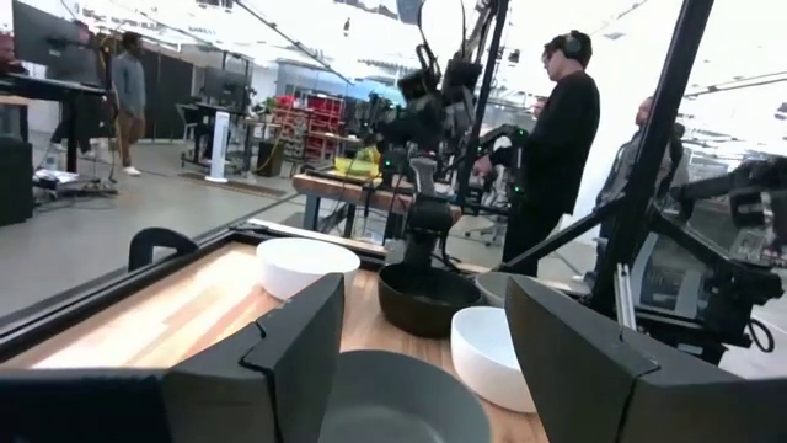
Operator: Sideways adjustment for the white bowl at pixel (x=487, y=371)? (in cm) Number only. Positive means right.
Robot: 8.5
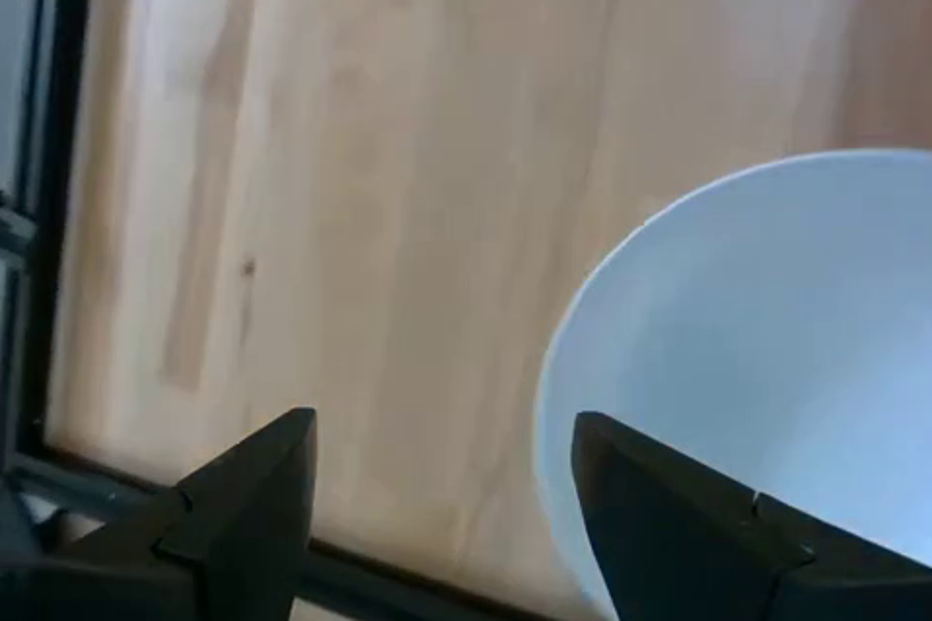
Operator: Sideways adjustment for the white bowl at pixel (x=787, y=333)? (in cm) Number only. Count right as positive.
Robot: 12.6
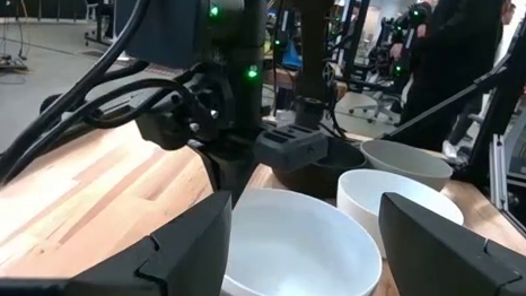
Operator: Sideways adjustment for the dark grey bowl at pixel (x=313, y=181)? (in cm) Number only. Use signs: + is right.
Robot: 3.9
